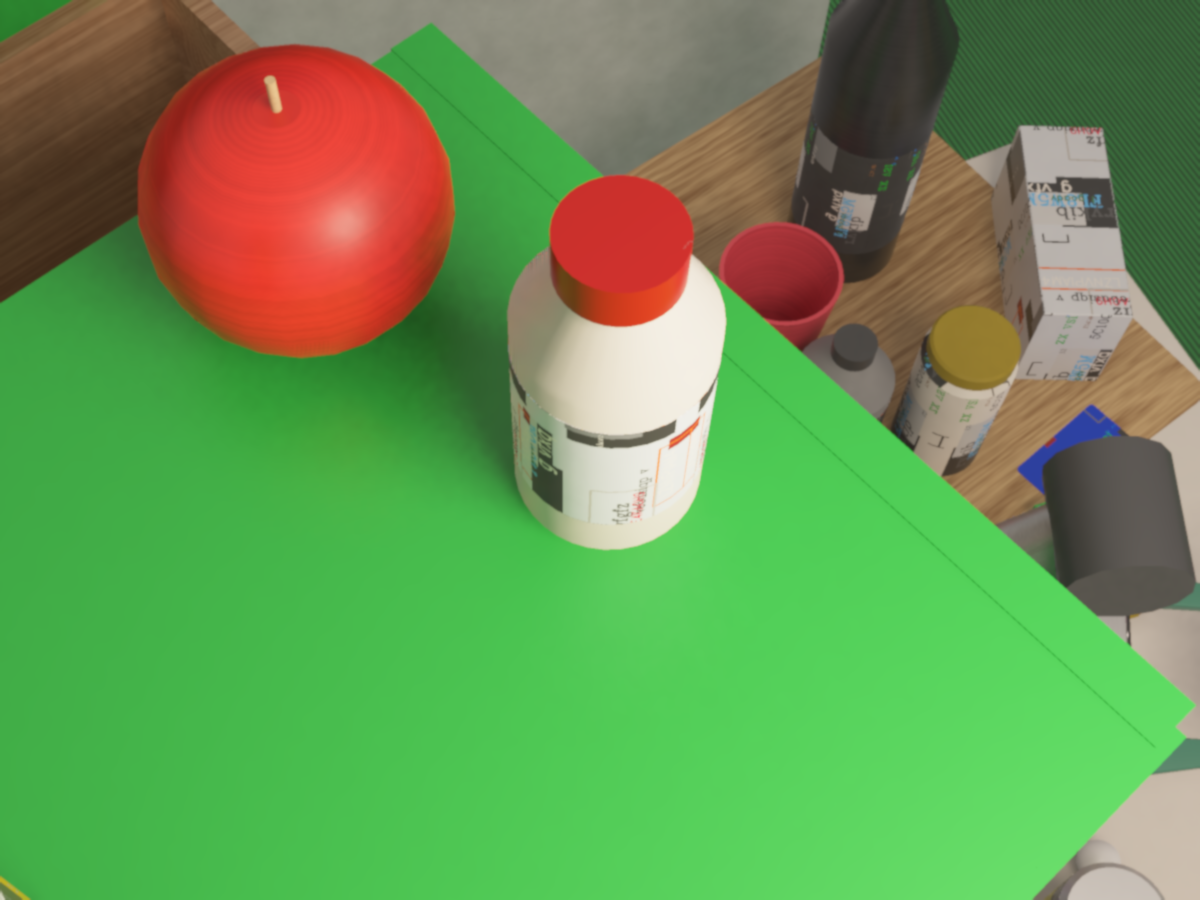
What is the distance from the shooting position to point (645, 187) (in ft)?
1.118

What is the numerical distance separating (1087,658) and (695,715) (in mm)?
100

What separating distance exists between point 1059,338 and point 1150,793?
0.327 m

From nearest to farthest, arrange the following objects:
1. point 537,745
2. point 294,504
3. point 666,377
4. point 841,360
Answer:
point 666,377 → point 537,745 → point 294,504 → point 841,360

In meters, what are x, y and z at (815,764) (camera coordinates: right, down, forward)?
(0.052, 0.076, 0.390)

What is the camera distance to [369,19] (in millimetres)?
1354

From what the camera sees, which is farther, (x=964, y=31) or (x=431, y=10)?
(x=964, y=31)

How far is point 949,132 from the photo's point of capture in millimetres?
2349

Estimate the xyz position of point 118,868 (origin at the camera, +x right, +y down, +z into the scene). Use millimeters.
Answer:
(-112, 97, 375)

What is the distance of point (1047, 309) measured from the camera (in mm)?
1148

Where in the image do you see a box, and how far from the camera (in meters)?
(1060,252), 1.171 meters

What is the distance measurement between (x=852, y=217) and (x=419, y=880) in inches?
34.93

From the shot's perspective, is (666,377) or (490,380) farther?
(490,380)

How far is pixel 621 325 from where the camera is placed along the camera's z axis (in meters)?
0.339

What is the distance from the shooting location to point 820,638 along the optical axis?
405 millimetres

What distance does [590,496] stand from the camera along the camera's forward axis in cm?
38.9

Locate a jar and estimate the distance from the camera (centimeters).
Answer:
[957,387], 107.8 centimeters

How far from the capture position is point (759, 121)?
1338 millimetres

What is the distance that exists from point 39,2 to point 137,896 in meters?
0.322
